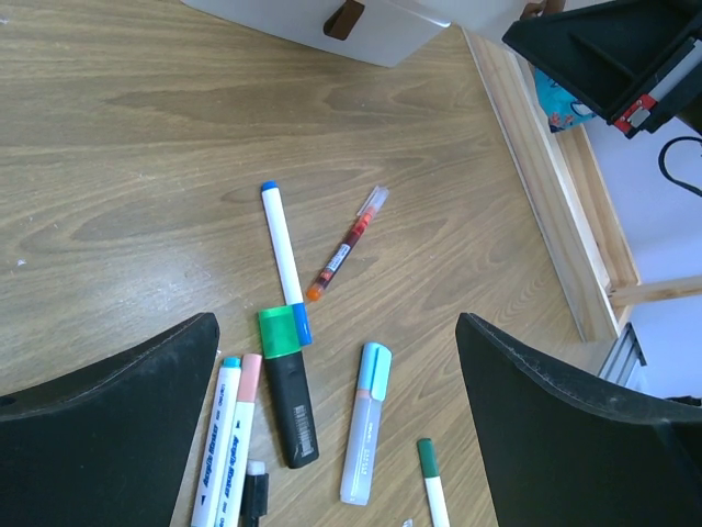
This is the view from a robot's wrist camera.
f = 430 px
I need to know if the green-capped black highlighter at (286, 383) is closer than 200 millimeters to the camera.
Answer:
No
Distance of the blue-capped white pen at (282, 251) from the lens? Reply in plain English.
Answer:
From the viewpoint of this photo, the blue-capped white pen at (282, 251) is 313 millimeters away.
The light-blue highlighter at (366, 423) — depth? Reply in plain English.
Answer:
From where the picture was taken, the light-blue highlighter at (366, 423) is about 322 millimeters away.
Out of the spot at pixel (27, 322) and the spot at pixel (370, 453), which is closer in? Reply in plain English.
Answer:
Out of the spot at pixel (27, 322) and the spot at pixel (370, 453), closest to the camera is the spot at pixel (27, 322).
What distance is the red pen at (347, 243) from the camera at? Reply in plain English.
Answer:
The scene depth at the red pen at (347, 243) is 360 millimeters.
